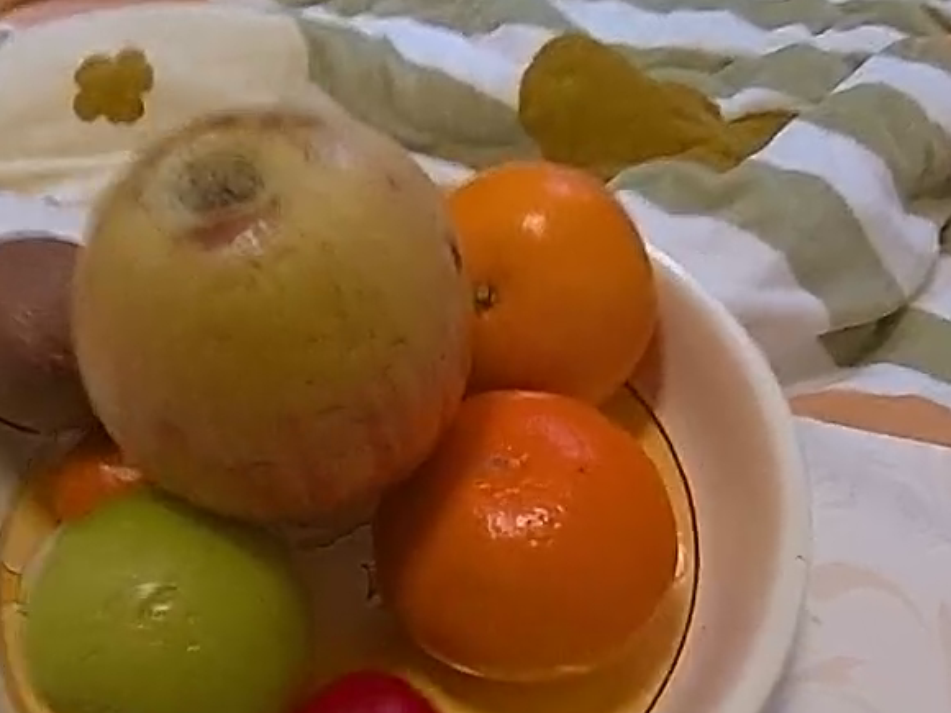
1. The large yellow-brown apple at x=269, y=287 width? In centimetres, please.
Approximately 6.5 cm
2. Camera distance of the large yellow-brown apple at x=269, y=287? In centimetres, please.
Approximately 14.4 cm
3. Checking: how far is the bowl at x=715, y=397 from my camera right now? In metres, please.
Approximately 0.220 m
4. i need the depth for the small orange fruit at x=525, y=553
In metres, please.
Approximately 0.176 m
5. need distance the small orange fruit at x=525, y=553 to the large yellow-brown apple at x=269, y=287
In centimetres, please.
Approximately 6.6 cm
